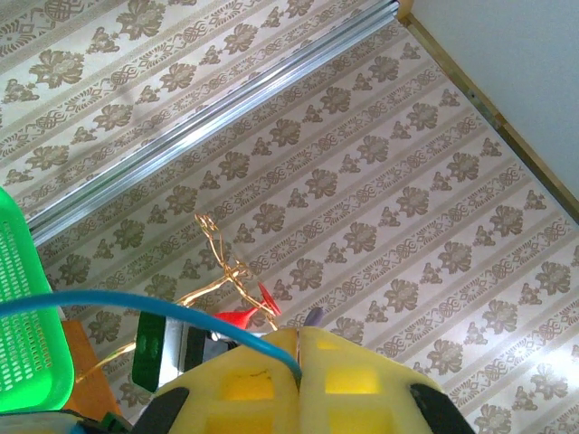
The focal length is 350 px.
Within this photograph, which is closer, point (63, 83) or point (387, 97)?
point (63, 83)

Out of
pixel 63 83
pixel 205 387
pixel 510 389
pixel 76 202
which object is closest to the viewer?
pixel 205 387

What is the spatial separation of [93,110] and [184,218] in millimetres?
267

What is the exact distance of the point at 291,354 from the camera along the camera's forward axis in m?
0.08

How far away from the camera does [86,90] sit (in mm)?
546

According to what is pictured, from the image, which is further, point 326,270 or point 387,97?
point 387,97

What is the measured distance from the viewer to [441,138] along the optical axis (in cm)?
76.2

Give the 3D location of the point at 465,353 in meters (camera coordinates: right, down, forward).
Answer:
(0.336, 0.263, 0.678)

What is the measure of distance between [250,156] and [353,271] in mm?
330

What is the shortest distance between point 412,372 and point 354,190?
696mm

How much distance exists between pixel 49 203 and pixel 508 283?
3.130 ft

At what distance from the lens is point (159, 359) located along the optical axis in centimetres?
17.8

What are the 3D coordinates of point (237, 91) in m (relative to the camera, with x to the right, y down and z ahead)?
(-0.120, -0.274, 0.765)

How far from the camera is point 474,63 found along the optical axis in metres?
2.12

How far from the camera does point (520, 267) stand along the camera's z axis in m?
0.70

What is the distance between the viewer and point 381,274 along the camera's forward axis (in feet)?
2.34

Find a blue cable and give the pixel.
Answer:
(109, 297)

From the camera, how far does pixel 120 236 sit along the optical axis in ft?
2.47
